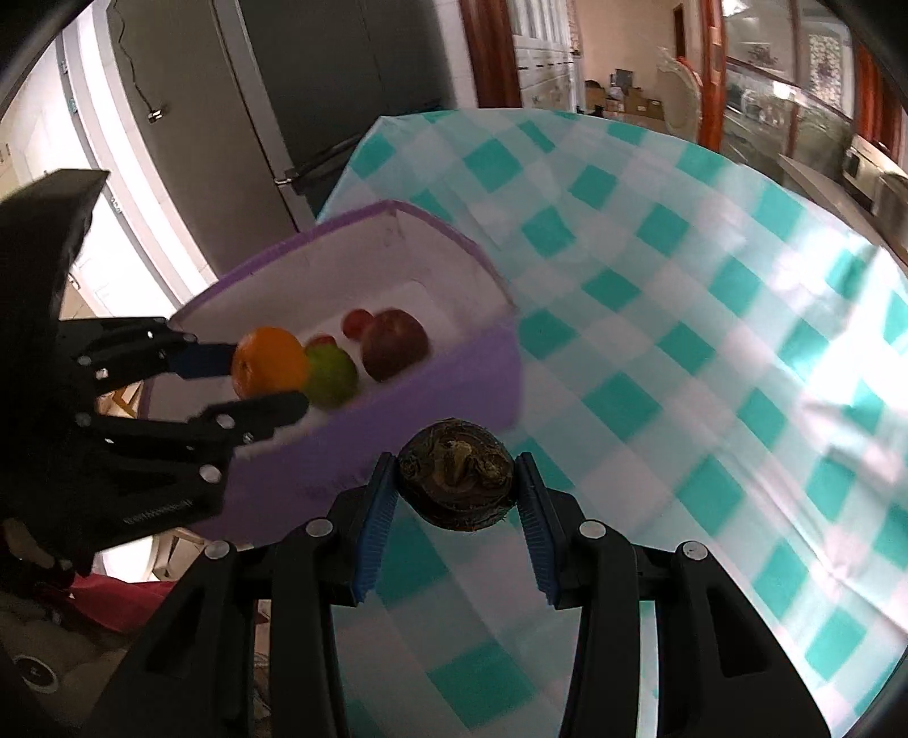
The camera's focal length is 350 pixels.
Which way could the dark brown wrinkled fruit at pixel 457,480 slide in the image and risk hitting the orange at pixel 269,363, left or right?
Left

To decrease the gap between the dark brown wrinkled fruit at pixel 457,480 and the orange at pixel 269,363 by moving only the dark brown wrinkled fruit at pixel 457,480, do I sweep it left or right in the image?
Left

